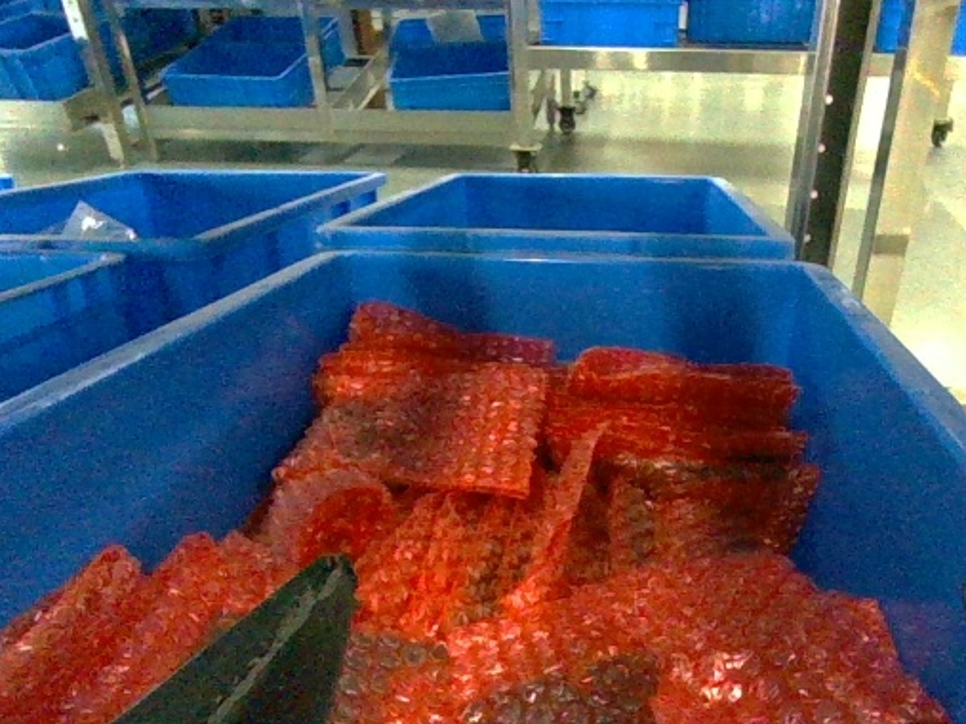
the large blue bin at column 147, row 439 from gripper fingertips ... 307 millimeters
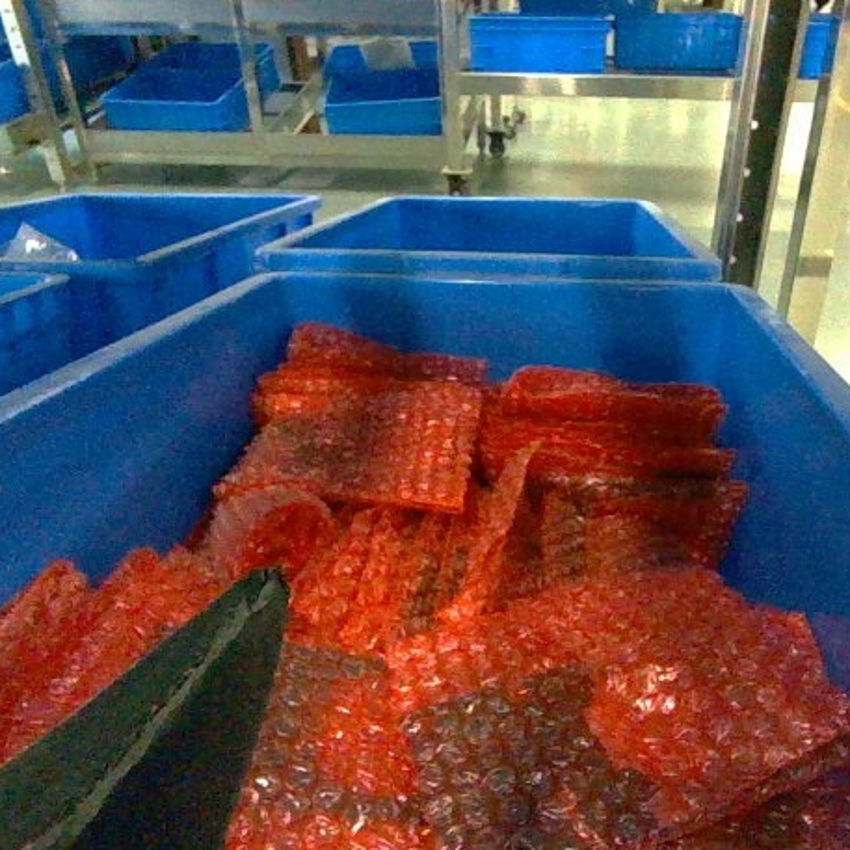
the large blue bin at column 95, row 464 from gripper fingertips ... 304 millimeters
